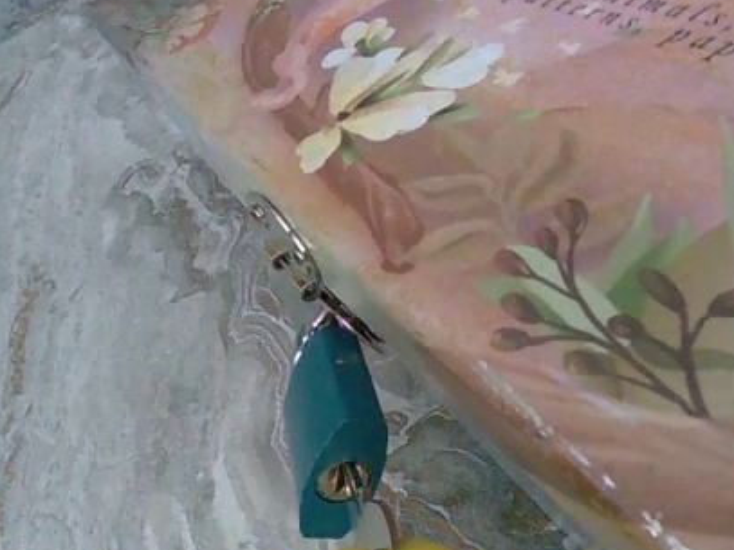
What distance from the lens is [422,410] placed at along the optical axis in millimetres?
171

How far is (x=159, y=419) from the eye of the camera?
210mm

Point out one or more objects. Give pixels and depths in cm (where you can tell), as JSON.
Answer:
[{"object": "key ring", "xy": [307, 269]}, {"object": "padlock", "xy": [332, 426], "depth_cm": 9.6}]

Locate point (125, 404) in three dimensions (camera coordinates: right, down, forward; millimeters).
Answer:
(-76, 41, 220)

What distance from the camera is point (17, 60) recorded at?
18.86 inches

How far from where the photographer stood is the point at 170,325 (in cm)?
23.4

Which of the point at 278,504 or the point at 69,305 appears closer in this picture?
the point at 278,504

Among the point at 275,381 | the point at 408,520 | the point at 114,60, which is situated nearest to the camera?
the point at 408,520

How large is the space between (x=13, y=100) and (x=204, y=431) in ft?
1.082

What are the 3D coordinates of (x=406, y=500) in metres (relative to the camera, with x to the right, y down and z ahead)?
(0.009, 0.051, 0.158)

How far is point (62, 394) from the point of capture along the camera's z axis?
23.8cm

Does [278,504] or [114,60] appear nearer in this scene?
[278,504]

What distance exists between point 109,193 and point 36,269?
0.144 feet

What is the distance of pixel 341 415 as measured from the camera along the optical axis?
95mm

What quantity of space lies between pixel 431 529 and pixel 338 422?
0.068 meters

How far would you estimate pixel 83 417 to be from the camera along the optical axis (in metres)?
0.226

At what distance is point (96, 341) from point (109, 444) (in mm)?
48

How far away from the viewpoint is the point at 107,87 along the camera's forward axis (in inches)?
14.95
